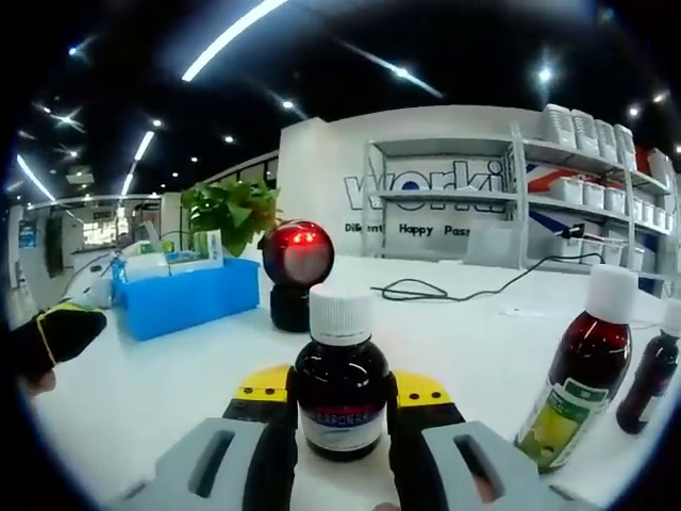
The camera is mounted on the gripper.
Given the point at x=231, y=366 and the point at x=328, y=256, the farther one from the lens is the point at x=328, y=256.
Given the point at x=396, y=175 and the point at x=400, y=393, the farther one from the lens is the point at x=396, y=175.
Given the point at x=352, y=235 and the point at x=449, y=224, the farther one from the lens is the point at x=352, y=235.
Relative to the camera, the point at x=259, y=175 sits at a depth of 4.05 metres.
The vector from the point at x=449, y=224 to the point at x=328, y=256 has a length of 2.35 metres.
